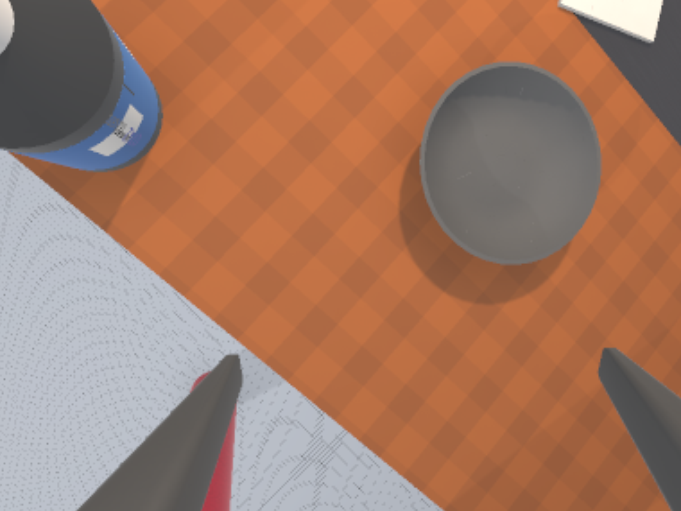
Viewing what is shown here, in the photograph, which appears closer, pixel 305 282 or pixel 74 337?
pixel 305 282

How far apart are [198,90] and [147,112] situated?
0.050 metres

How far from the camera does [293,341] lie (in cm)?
31.6

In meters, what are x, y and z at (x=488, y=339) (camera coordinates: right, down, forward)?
(0.103, 0.058, 0.339)

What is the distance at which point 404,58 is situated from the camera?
1.025ft

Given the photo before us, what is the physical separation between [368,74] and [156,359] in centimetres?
85.0

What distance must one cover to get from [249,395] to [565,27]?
90.7cm

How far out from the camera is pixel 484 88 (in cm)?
30.8

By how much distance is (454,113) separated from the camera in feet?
1.016

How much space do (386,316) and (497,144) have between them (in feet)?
0.451

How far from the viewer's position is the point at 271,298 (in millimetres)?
311

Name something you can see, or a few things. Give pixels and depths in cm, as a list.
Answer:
- bottle (31, 65): 16.2 cm
- bowl (509, 162): 32.7 cm

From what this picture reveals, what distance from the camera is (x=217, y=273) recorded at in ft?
0.998

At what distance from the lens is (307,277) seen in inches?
12.35

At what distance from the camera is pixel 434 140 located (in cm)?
30.5

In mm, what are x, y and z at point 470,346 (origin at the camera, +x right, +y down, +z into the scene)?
(89, 63, 337)
